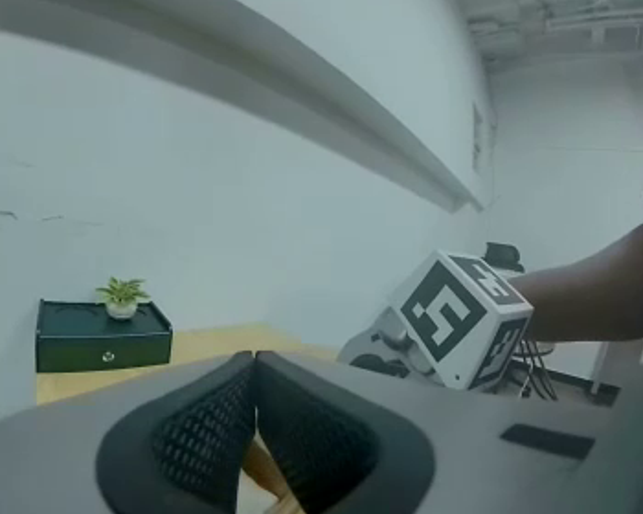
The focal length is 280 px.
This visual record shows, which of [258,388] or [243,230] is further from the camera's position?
[243,230]

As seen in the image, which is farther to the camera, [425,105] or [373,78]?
[425,105]

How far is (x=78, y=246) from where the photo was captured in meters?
0.406

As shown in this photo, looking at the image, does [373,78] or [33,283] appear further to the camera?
[373,78]

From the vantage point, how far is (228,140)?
62.5 centimetres

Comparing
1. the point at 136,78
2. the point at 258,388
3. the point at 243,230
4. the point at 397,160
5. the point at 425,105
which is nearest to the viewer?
the point at 258,388

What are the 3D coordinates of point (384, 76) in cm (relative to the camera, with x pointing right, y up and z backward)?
(25.1, 62.0, -87.4)

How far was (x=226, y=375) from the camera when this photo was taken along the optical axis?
0.297ft

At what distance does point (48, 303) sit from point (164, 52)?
597mm

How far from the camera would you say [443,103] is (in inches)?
55.82

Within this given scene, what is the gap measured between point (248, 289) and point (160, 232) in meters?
0.318

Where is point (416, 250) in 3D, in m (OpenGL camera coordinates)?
(0.592, 0.034, -1.774)

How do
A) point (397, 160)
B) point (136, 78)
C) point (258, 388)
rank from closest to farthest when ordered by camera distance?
point (258, 388) → point (136, 78) → point (397, 160)

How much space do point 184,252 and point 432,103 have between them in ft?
4.421

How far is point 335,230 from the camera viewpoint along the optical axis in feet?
3.453

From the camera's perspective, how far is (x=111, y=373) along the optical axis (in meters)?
0.377

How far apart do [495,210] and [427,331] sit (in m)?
3.180

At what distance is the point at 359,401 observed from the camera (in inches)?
3.18

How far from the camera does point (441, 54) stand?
1.390 metres

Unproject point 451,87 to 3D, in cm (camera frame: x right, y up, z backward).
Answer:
(85.4, 100.9, -153.7)

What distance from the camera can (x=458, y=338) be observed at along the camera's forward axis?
18.3 centimetres

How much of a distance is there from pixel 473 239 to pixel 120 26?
126.64 inches

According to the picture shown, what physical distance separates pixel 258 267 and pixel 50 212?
1.803ft
